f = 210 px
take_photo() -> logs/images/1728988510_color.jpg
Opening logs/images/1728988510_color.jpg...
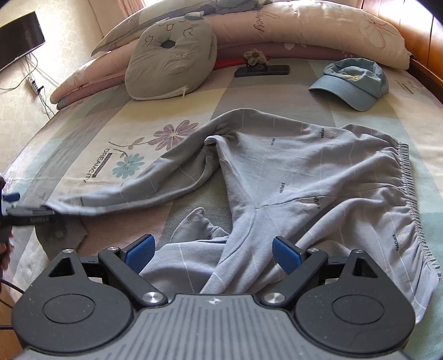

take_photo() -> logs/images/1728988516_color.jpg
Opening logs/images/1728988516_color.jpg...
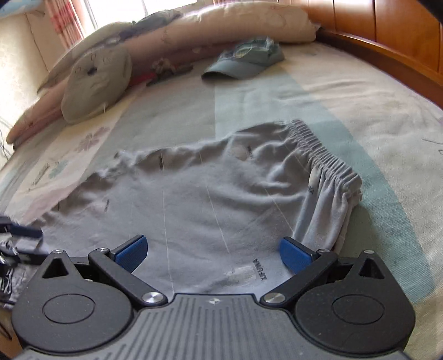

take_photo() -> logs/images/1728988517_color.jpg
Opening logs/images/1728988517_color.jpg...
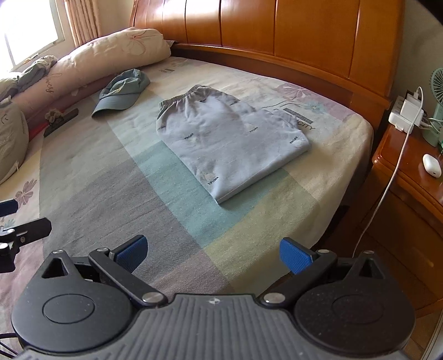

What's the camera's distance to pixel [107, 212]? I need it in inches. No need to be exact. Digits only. 12
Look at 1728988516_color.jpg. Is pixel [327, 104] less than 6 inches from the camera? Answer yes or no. no
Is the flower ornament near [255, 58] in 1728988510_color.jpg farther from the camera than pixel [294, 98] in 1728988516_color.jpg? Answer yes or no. yes
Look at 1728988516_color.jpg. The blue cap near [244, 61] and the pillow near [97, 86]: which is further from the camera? pillow
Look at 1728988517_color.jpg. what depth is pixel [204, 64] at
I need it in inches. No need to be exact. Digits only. 29
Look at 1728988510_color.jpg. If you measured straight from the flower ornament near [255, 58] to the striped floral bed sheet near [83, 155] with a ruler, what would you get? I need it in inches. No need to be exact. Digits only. 21
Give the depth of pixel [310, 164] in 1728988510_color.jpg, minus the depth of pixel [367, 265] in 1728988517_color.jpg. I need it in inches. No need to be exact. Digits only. 8
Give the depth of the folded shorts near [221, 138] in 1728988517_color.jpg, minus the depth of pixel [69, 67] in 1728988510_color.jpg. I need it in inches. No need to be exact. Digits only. -43
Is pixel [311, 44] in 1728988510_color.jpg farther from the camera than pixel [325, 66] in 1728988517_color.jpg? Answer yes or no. yes
